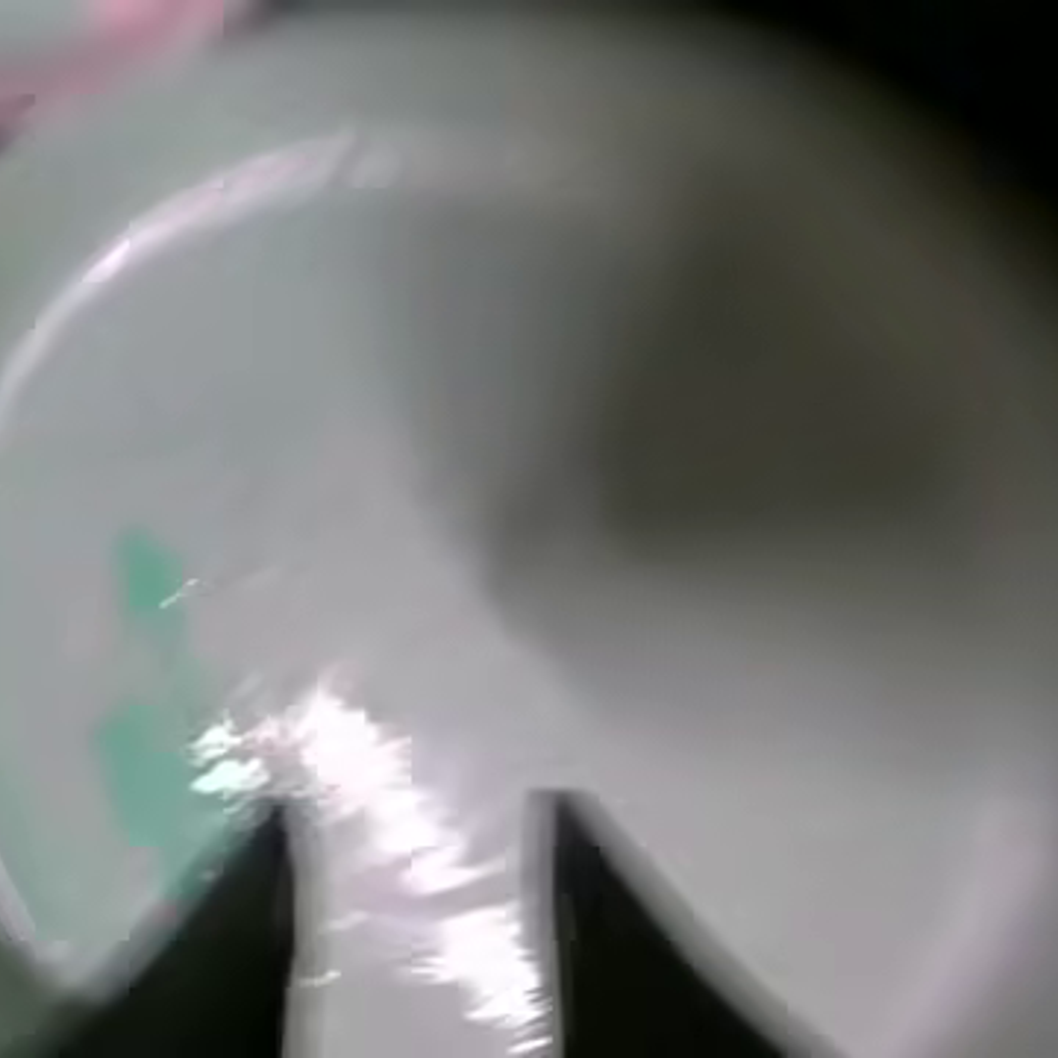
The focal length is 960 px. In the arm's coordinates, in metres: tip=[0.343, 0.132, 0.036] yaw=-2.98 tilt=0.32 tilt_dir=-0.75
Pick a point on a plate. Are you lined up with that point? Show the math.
Plate: pixel (480, 424)
Spot straight below the gripper: (462, 722)
Gap right in the picture: about 0.002 m
Gap up in the picture: about 0.042 m
Picture right, in the arm's axes = (cos(yaw), sin(yaw)) = (cos(-2.98), sin(-2.98)) = (-0.987, -0.161)
Picture up, in the arm's axes = (-sin(yaw), cos(yaw)) = (0.161, -0.987)
Move = gap right * picture right + gap up * picture up = 0.002 * (-0.987, -0.161) + 0.042 * (0.161, -0.987) = (0.005, -0.042) m
Goal = tip + move = (0.343, 0.132) + (0.005, -0.042) = (0.348, 0.090) m
Distance to move = sqrt(0.005^2 + (-0.042)^2) = 0.042 m
Lined up (within 0.02 m)? 0.042 >= 0.02, so no
